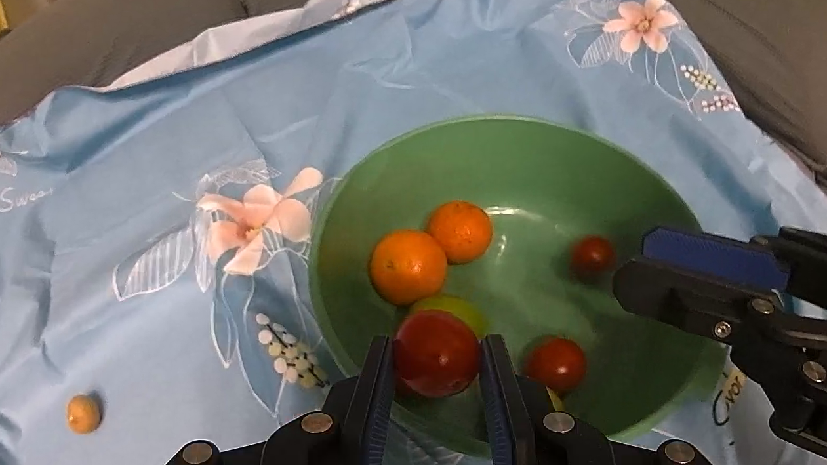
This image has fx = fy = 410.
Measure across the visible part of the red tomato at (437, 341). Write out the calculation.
Real size: about 2.7 cm
Edges: (437, 309), (437, 398)
Size in the image = 398 - 309 = 89 px
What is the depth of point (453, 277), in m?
0.261
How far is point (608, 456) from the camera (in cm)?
6.5
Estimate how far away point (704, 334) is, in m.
0.096
